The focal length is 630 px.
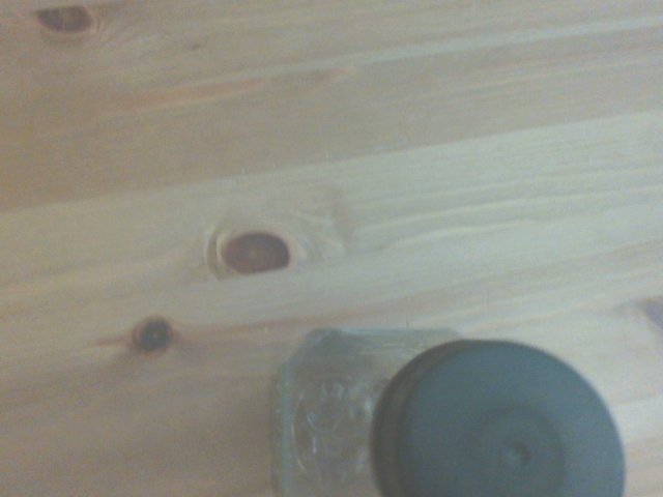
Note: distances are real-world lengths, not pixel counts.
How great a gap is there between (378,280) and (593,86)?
15.8cm

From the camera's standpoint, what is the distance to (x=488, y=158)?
32.0 centimetres

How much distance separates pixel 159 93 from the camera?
0.994 ft

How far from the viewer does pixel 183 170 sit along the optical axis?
29.8 centimetres

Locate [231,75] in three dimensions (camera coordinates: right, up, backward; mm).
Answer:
(-48, 89, -309)

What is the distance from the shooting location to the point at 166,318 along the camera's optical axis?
0.938 feet

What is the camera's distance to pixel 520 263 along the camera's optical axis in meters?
0.313

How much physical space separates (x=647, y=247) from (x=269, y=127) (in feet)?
0.661

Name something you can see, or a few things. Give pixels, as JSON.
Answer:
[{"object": "cap", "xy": [497, 425]}]

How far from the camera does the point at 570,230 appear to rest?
1.047ft

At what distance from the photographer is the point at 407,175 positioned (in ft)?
1.026

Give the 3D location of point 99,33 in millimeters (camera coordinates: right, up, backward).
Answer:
(-110, 107, -304)

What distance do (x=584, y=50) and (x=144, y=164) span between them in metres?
0.237

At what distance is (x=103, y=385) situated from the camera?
0.910ft
